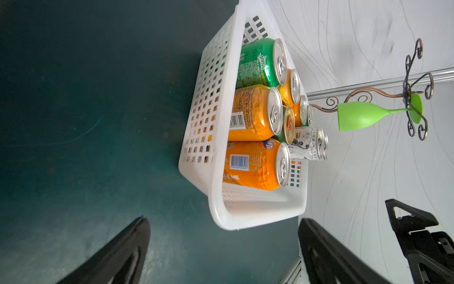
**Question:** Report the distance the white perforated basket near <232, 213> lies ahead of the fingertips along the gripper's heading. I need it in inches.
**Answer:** approximately 1.5 in

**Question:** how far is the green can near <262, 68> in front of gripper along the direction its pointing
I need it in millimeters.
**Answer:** approximately 144 mm

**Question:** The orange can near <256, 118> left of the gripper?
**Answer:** no

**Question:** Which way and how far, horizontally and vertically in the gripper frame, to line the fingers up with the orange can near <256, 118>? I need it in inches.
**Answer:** right by 1.4 in and up by 1.1 in

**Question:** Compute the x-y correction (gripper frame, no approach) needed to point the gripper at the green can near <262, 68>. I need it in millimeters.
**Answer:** right by 46 mm and up by 71 mm

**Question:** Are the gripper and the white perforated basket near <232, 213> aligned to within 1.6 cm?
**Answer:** no

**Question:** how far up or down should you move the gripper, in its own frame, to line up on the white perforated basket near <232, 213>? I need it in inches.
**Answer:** down by 1.4 in

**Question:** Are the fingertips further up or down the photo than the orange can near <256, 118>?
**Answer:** down

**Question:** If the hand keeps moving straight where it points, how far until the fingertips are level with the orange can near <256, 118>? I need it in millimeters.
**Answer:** approximately 101 mm

